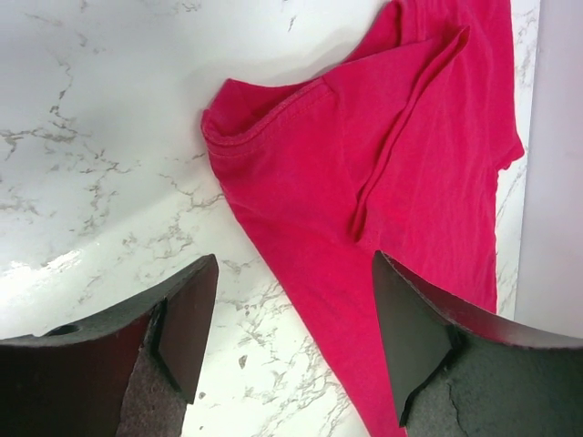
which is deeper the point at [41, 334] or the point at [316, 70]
Probably the point at [316, 70].
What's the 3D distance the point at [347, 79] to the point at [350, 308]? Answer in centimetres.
About 18.8 centimetres.
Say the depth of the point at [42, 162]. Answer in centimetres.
It's roughly 14.3 centimetres from the lens.
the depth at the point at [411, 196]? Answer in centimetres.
The camera is 32.3 centimetres from the point at [411, 196].
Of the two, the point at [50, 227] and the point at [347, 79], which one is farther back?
Probably the point at [347, 79].
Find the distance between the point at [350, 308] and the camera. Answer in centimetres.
It's about 31.2 centimetres away.
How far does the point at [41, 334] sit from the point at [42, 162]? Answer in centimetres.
Roughly 7.9 centimetres.
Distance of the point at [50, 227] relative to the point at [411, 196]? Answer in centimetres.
My estimate is 27.1 centimetres.
